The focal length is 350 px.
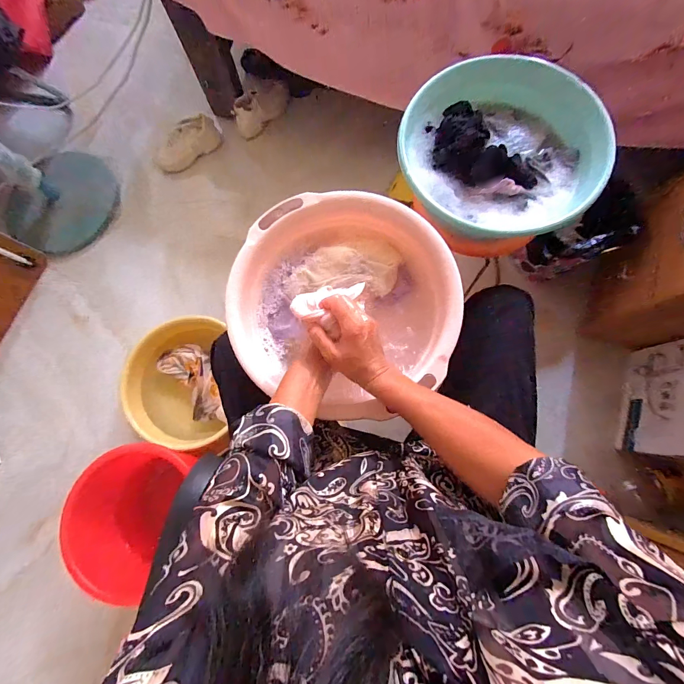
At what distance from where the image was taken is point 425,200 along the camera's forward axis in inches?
23.96

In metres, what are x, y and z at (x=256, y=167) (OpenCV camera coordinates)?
(-0.318, -0.650, 1.301)

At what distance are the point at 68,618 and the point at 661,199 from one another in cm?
201.5

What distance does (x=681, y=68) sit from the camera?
725mm

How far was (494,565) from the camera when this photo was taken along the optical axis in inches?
9.09

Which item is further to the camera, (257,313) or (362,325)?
(257,313)

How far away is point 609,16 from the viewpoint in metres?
0.705

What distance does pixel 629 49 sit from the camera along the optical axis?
74.6cm

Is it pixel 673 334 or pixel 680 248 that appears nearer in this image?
pixel 680 248

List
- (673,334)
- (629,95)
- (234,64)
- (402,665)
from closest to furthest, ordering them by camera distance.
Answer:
(402,665)
(629,95)
(673,334)
(234,64)

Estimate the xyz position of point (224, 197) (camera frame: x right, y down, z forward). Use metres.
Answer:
(-0.442, -0.544, 1.317)

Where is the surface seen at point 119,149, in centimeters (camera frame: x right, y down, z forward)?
(-79.9, -69.0, 125.8)

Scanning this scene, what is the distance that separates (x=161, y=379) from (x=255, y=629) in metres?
0.967

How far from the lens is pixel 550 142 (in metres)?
0.650

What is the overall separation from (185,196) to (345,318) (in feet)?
3.772

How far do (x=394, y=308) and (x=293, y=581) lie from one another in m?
0.445

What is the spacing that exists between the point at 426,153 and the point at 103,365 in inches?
44.14

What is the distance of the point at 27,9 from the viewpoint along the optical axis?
133.1 centimetres

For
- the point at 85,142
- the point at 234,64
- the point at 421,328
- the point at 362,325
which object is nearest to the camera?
the point at 362,325

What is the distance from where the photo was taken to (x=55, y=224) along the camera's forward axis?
1199 millimetres

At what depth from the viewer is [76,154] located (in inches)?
46.63

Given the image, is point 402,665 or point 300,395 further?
point 300,395

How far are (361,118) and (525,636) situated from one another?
1319 mm
